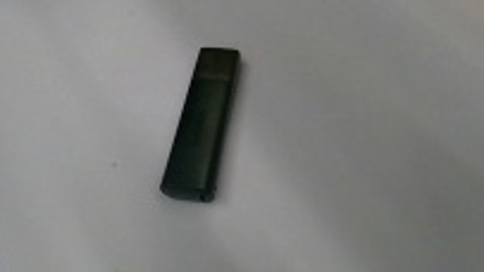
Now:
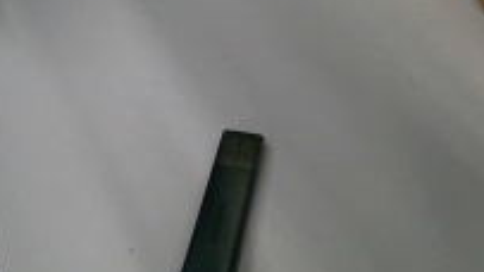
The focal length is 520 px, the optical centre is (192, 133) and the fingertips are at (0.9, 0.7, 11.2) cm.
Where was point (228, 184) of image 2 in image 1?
[206, 94]
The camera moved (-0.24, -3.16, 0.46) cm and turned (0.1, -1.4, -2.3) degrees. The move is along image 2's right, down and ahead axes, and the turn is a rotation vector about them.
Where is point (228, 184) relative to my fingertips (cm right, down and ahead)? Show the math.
Same point in image 1: (206, 94)
Lens distortion: small
Without the rotation = (206, 94) rotated by (-0.1, 1.4, 2.3) degrees = (220, 96)
Parallax in y = 96 − 184 = -88 px
Pixels from centre = 96 − 133 = -37 px
Depth = (focal length × move down − pixels from centre × move ahead) / parallax = (520 × (-3.16) − (-37) × 0.46) / (-88) = (-1643.2 − (-17.02)) / (-88) = -1626.18 / (-88) = 18.5 cm
Right of the camera = (x − centre x) × depth / focal length = (228 − 192) × 18.5 / 520 = 1.3 cm
Down from the camera = (y − centre y) × depth / focal length = (184 − 133) × 18.5 / 520 = 1.8 cm
Offset = (right, down, depth) − fingertips = (1.3, 1.8, 18.5) − (0.9, 0.7, 11.2) = (0.4, 1.1, 7.3) cm
Between the fingers? no
